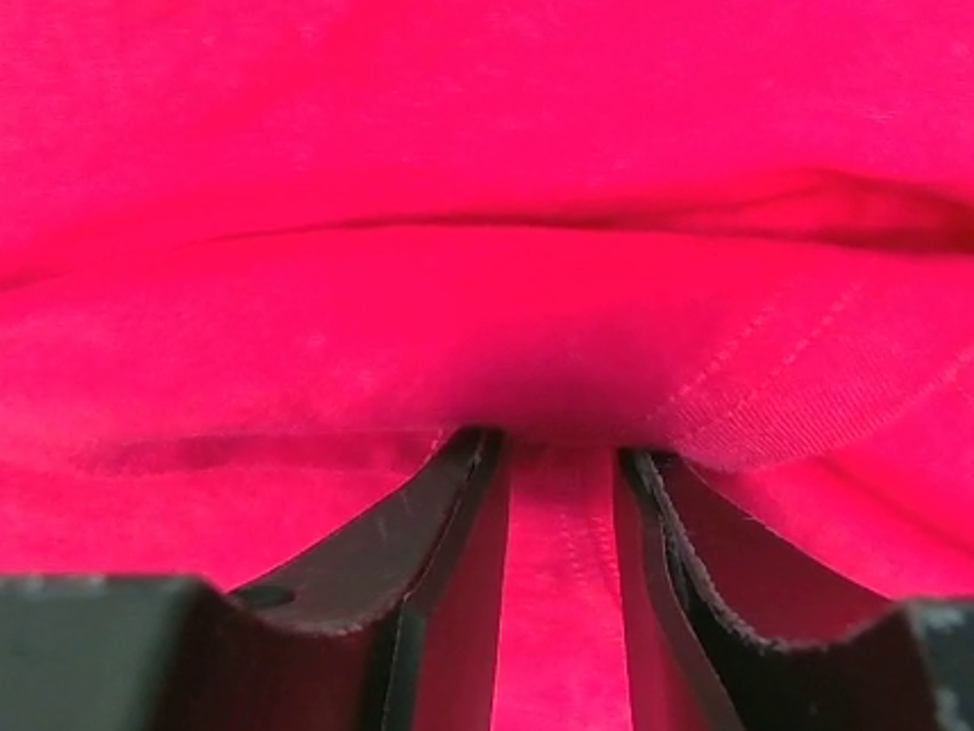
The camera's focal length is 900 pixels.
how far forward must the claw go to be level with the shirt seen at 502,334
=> 0.8 cm.
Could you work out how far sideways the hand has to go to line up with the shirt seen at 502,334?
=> 0.9 cm to the left.
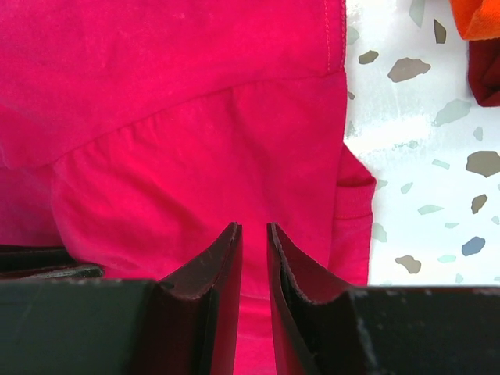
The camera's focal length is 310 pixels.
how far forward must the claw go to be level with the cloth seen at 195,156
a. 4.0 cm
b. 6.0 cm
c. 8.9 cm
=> b. 6.0 cm
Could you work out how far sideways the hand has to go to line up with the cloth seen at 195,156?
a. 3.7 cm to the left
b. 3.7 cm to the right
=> a. 3.7 cm to the left
